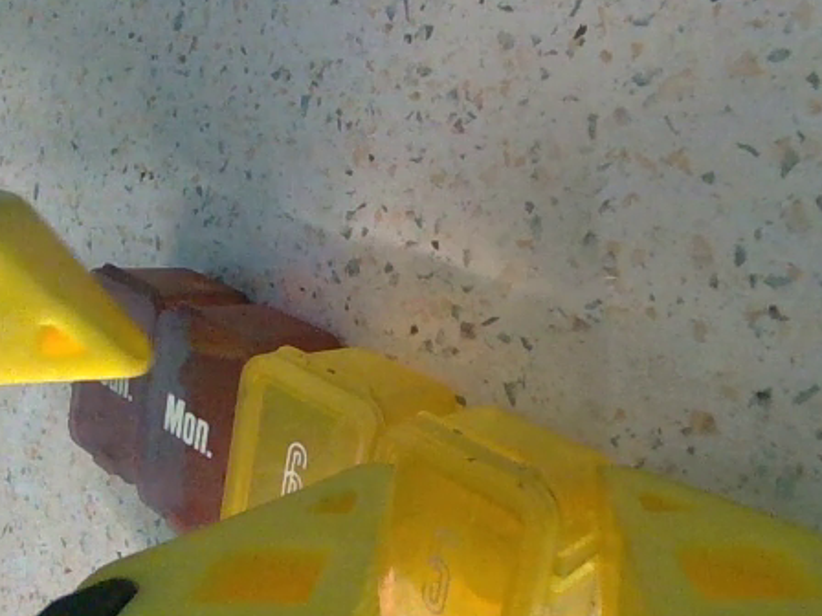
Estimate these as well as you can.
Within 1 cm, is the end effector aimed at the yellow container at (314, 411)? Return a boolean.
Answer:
False
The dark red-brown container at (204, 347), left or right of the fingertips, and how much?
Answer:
Left 4.9 cm
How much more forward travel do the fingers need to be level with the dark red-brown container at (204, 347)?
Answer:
3.2 cm
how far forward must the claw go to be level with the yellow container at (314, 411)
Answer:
1.4 cm
